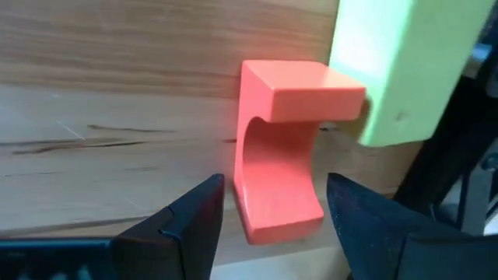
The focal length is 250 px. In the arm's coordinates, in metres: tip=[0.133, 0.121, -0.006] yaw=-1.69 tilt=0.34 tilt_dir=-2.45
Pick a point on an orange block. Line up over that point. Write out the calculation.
Orange block: pixel (296, 94)
Spot straight below the gripper: (277, 183)
Gap right in the image ≈ -0.003 m
Gap up in the image ≈ 0.048 m
Image right, in the arm's axes = (cos(yaw), sin(yaw)) = (cos(-1.69), sin(-1.69)) = (-0.119, -0.993)
Image up, in the arm's axes = (-sin(yaw), cos(yaw)) = (0.993, -0.119)
Move = gap right × image right + gap up × image up = -0.003 × (-0.119, -0.993) + 0.048 × (0.993, -0.119) = (0.048, -0.003) m
New position = tip + move = (0.133, 0.121) + (0.048, -0.003) = (0.181, 0.118) m
Length of the move = √(0.048² + (-0.003)²) = 0.048 m
Lined up before the move (within 0.02 m)? 0.048 ≥ 0.02, so no
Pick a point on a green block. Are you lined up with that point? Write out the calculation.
Green block: pixel (403, 42)
Spot straight below the gripper: (277, 183)
Gap right in the image ≈ 0.027 m
Gap up in the image ≈ 0.061 m
Image right, in the arm's axes = (cos(yaw), sin(yaw)) = (cos(-1.69), sin(-1.69)) = (-0.119, -0.993)
Image up, in the arm's axes = (-sin(yaw), cos(yaw)) = (0.993, -0.119)
Move = gap right × image right + gap up × image up = 0.027 × (-0.119, -0.993) + 0.061 × (0.993, -0.119) = (0.057, -0.034) m
New position = tip + move = (0.133, 0.121) + (0.057, -0.034) = (0.190, 0.087) m
Length of the move = √(0.057² + (-0.034)²) = 0.066 m
Lined up (within 0.02 m)? 0.066 ≥ 0.02, so no
